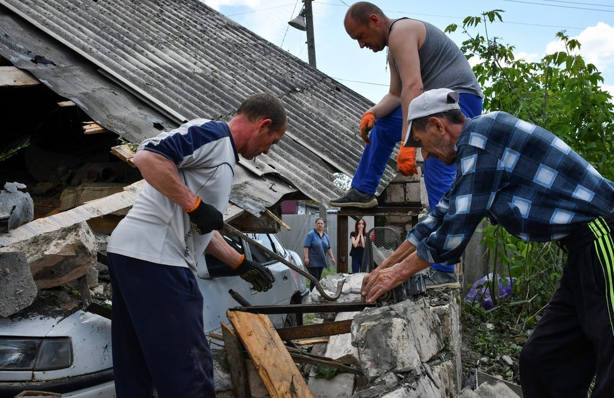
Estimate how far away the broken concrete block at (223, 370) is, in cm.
359.2
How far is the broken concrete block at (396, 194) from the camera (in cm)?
710.9
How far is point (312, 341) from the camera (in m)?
4.676
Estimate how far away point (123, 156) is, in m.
4.254
